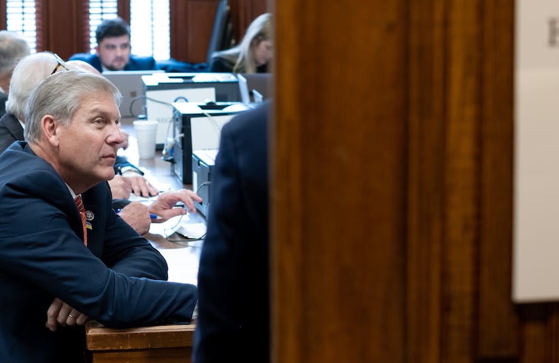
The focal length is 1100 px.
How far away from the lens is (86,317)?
247 centimetres

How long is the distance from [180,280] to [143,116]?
3.31 metres

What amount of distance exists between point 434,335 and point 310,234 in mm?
150

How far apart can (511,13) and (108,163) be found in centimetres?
191

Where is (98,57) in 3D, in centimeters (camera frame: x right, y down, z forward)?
(-115, -78, 706)

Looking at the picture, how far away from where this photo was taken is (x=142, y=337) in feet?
7.79

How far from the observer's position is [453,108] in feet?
3.21

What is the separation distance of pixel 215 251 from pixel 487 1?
1.96 feet

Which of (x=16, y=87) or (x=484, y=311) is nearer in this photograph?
(x=484, y=311)

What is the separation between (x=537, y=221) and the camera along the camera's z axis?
100 cm

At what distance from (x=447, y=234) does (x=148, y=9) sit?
7.40 metres

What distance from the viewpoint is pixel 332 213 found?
98cm

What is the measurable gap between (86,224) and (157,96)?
2.57 meters

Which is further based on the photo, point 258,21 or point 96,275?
point 258,21

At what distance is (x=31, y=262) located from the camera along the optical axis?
8.00 ft

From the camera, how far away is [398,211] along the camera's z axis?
38.7 inches

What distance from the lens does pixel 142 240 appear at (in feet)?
9.67

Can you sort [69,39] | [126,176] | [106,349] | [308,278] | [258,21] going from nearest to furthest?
[308,278]
[106,349]
[126,176]
[258,21]
[69,39]

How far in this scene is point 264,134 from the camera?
1.41 m

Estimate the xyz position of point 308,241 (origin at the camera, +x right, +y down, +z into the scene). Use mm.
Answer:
(26, 53, 976)

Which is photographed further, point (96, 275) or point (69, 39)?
point (69, 39)

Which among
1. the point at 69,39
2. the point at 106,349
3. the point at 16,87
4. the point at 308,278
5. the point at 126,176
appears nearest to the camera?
the point at 308,278

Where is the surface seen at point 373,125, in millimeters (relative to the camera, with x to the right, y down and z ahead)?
(83, -49, 970)
